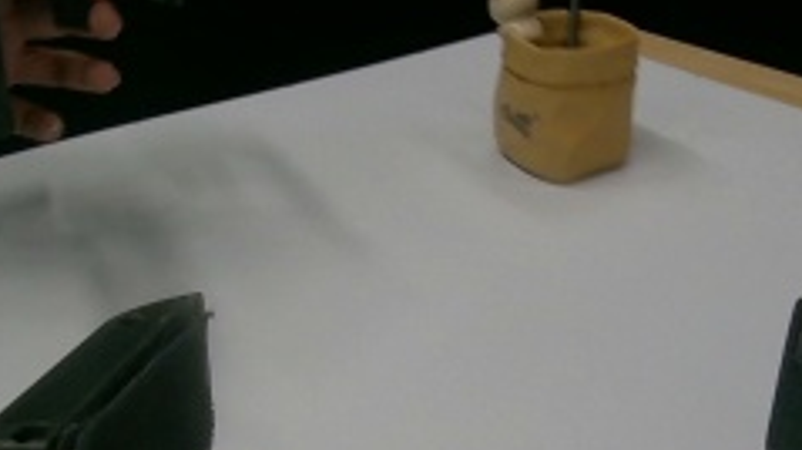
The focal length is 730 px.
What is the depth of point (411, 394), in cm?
28.5
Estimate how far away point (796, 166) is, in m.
0.407
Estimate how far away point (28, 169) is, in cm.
50.7
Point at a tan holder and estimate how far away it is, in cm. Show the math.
Position in the image: (565, 92)
Edges: (565, 11), (565, 179)
Span in pixels = 179 - 11 = 168 px
Real span ≈ 9.7 cm
Distance = focal length × real span / span in pixels = 730 × 9.7 / 168 = 42.1 cm
